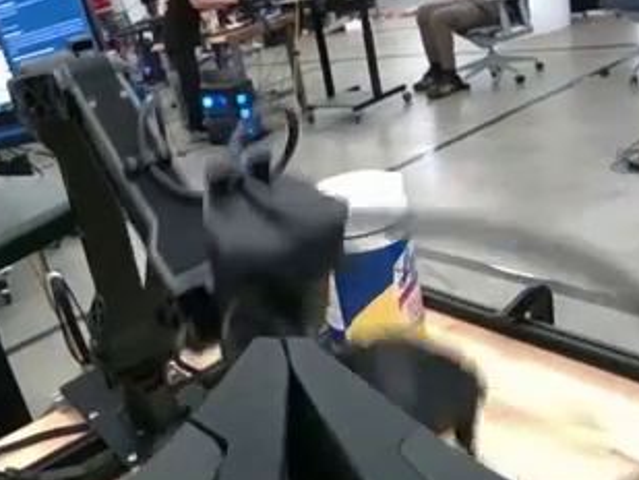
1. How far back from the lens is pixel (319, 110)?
581.2cm or so.
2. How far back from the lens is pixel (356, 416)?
7.8cm or so.
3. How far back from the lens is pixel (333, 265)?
32.5cm or so.
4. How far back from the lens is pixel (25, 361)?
278.9cm or so.
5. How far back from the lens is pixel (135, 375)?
68.6cm or so.
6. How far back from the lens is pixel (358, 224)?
67.9cm or so.
